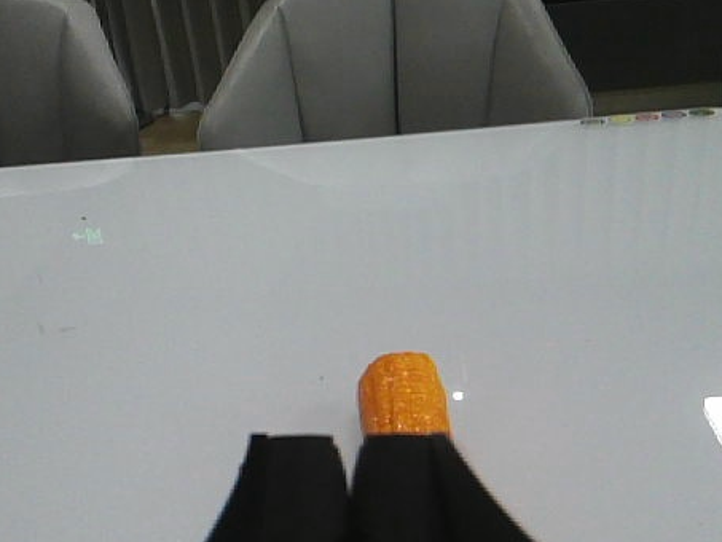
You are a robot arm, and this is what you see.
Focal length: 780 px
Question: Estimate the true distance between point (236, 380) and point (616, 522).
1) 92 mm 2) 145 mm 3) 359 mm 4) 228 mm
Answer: 4

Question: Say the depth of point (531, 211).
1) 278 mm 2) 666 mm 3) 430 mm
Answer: 2

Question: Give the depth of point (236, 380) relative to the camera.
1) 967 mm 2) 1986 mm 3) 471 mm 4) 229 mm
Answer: 3

